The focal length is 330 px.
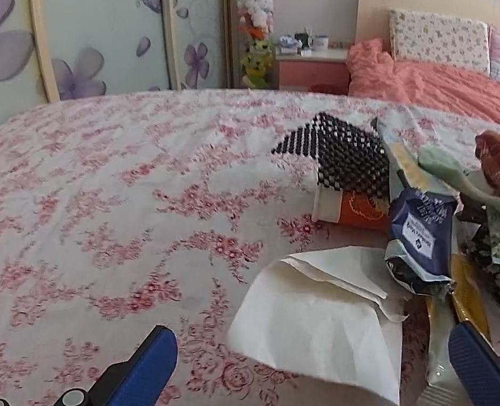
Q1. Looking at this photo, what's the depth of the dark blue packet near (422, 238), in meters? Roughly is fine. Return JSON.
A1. {"answer_m": 0.15}

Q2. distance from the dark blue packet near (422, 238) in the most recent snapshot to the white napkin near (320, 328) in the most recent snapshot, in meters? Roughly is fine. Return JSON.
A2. {"answer_m": 0.08}

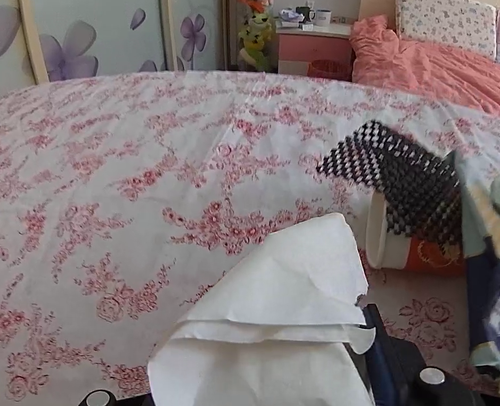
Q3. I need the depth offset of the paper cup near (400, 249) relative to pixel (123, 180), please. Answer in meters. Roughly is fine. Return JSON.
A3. {"answer_m": -0.11}

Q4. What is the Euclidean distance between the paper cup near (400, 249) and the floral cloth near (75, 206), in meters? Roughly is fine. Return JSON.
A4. {"answer_m": 0.25}

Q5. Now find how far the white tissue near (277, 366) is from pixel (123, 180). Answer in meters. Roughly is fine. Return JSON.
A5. {"answer_m": 0.24}

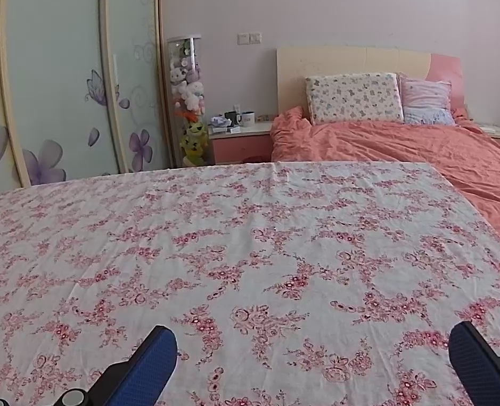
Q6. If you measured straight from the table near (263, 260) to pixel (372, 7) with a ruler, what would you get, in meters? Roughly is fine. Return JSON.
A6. {"answer_m": 2.47}

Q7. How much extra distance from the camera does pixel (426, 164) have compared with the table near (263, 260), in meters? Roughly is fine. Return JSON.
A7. {"answer_m": 0.25}

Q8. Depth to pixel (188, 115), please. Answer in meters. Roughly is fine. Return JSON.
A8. {"answer_m": 2.36}

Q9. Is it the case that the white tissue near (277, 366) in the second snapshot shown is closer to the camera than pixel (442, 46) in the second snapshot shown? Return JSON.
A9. {"answer": true}

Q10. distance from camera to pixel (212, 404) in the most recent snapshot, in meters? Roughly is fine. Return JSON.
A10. {"answer_m": 0.21}

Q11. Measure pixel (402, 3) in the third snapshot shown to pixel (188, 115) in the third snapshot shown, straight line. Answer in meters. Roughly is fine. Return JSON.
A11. {"answer_m": 1.86}

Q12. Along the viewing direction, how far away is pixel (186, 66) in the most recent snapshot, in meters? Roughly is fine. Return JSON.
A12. {"answer_m": 2.19}

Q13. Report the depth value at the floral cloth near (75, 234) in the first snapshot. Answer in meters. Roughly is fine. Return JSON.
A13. {"answer_m": 0.26}

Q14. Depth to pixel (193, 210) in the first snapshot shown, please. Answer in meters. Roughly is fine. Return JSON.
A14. {"answer_m": 0.27}

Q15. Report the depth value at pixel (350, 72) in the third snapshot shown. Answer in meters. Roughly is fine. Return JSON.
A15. {"answer_m": 2.20}

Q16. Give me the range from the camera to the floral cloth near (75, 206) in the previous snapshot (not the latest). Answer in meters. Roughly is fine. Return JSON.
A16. {"answer_m": 0.25}

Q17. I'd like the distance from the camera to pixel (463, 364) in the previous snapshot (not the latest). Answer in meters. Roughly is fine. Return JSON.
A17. {"answer_m": 0.13}

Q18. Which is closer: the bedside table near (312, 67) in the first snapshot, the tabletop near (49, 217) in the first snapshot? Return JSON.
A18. {"answer": "tabletop"}

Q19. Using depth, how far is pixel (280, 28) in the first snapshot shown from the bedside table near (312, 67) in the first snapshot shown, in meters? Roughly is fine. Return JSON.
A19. {"answer_m": 0.50}

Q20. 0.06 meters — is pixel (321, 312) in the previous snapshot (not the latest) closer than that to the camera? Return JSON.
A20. {"answer": false}

